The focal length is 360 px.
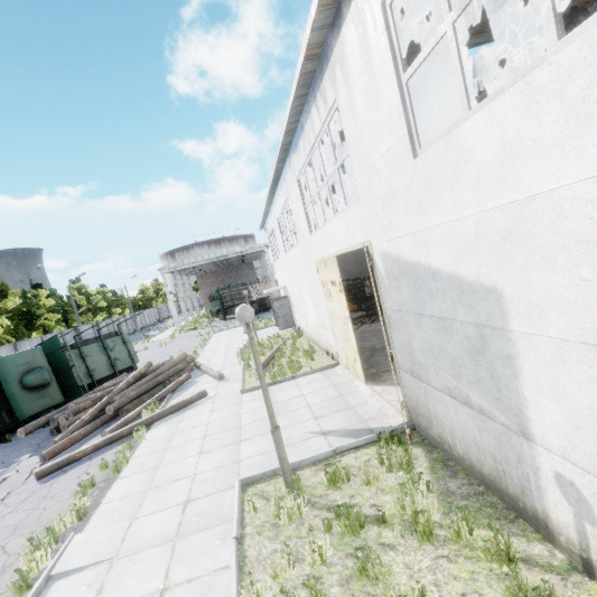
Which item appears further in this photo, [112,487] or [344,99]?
[112,487]

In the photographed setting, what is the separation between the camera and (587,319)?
2977 millimetres

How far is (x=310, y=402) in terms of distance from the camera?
34.2ft

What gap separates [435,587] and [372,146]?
625cm

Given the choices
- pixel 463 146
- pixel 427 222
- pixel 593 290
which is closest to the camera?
pixel 593 290

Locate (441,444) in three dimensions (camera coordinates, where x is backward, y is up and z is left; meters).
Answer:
(-6.39, -2.62, -2.59)

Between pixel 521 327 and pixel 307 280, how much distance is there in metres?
12.3

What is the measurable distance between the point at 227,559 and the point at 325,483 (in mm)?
1996

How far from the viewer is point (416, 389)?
6.93 meters

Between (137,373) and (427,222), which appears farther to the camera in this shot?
(137,373)

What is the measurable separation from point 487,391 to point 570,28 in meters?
7.05

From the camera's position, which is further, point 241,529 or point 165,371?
point 165,371

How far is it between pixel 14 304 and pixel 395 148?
33.3m

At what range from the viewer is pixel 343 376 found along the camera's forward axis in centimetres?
1202

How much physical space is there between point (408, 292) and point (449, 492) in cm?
317

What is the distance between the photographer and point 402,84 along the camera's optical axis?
4.91 metres

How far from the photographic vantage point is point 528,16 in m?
8.96

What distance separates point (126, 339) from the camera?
2248 centimetres

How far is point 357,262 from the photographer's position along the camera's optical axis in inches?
1219

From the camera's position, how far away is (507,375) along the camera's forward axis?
4152 millimetres

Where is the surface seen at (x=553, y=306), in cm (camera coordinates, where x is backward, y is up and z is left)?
(-328, -7, -236)

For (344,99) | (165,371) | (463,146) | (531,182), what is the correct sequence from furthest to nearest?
1. (165,371)
2. (344,99)
3. (463,146)
4. (531,182)

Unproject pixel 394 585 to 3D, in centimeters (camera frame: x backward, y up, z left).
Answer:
(-411, -333, -112)
